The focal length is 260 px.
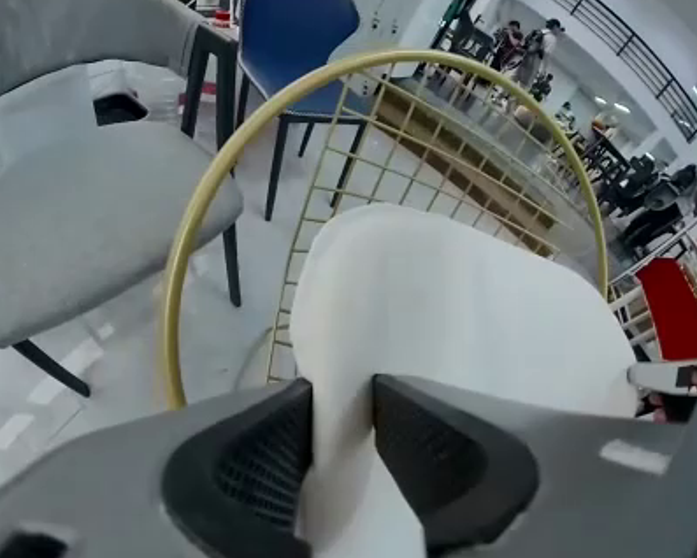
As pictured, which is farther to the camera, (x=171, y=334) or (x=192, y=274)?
(x=192, y=274)

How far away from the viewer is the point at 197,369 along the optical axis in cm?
59.9

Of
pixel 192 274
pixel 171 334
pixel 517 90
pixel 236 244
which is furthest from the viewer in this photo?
pixel 192 274

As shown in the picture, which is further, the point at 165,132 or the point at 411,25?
the point at 411,25

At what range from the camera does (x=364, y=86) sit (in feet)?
4.92

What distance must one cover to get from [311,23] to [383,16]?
72.4 cm

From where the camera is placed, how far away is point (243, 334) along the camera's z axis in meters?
0.69

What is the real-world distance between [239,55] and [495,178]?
184.9 cm

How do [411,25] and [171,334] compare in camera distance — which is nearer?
[171,334]

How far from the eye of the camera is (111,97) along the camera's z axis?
0.62m

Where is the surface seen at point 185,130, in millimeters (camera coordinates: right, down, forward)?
(-326, -292, 424)

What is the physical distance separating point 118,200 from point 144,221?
62mm

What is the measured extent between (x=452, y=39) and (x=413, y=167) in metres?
1.91

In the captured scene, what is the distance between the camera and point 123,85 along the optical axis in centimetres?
61.7

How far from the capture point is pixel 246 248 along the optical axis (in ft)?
2.70

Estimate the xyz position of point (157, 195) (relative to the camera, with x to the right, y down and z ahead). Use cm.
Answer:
(-26.5, -11.1, 30.3)

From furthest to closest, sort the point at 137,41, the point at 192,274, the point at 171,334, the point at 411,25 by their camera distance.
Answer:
the point at 411,25 > the point at 192,274 > the point at 137,41 > the point at 171,334

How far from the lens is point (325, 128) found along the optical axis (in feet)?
4.57

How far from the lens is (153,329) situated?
1.936 feet

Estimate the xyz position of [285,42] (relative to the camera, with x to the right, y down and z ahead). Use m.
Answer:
(-0.210, -0.801, 0.682)

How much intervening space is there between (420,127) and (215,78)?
145.1 cm

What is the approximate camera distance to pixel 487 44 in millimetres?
2090

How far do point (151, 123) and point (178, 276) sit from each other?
1.502 feet
